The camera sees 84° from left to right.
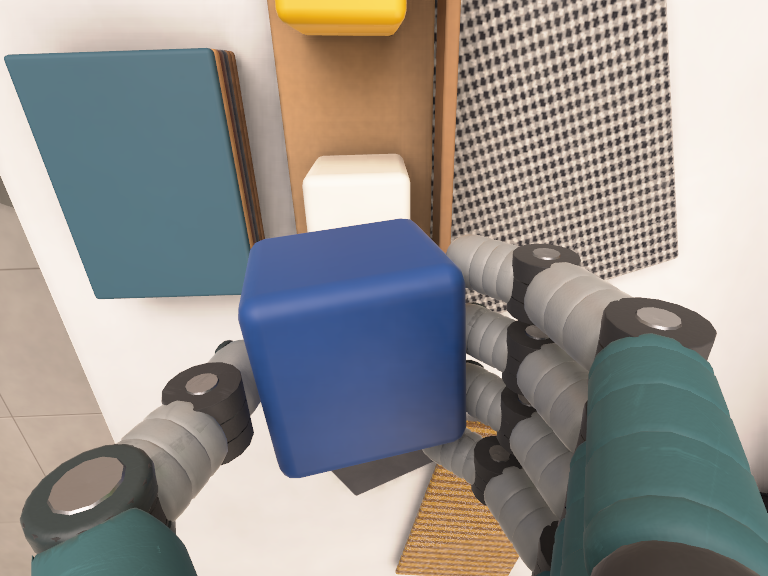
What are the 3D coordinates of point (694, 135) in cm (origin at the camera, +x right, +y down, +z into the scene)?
(23.1, -11.3, 31.9)

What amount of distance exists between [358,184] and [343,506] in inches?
16.01

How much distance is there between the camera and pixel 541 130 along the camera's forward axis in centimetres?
30.9

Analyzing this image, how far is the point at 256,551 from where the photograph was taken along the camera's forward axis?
1.737ft

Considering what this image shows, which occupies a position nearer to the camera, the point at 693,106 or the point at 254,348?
the point at 254,348

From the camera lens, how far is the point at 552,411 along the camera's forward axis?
100 mm

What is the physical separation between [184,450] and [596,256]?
34.4 cm

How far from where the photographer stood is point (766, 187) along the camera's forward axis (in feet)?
1.110

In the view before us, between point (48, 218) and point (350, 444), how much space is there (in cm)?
34.3

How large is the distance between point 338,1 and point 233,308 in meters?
0.260

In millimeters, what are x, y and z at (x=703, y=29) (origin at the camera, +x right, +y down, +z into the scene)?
(215, -174, 288)

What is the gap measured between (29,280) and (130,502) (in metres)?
1.385

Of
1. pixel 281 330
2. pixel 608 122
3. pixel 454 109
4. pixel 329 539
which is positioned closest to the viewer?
pixel 281 330

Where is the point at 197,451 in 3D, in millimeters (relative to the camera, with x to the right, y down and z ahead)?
(-44, 39, 102)

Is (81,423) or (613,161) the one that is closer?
(613,161)

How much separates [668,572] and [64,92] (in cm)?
33.4

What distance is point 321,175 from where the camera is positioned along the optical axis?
235 mm

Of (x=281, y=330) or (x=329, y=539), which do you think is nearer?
(x=281, y=330)

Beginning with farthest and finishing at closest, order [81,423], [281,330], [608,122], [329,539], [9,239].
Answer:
[81,423]
[9,239]
[329,539]
[608,122]
[281,330]

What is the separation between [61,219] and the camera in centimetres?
33.6

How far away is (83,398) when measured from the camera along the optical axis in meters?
1.323

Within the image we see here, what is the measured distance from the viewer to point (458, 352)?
0.394ft

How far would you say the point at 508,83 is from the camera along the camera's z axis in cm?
29.5
